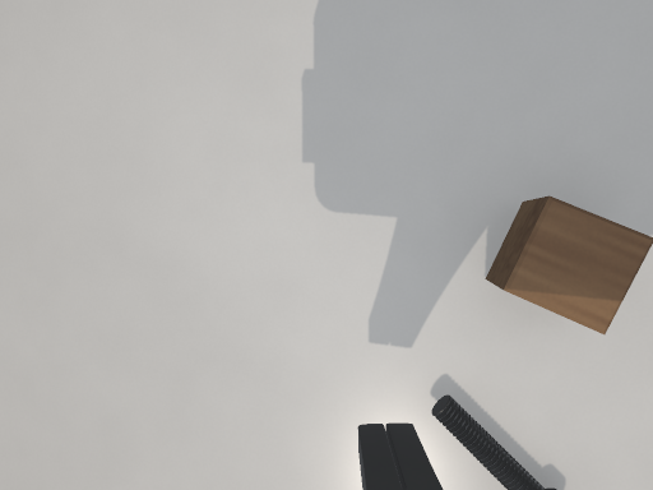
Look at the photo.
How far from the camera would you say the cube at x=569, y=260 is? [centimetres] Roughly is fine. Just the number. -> 10
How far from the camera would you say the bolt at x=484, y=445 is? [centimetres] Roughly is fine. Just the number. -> 12
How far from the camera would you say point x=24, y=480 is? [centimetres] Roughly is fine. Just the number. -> 16
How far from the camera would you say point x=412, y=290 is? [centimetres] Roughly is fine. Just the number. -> 13
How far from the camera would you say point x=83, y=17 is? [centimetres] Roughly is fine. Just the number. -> 15
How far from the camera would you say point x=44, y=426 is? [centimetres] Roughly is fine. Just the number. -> 16
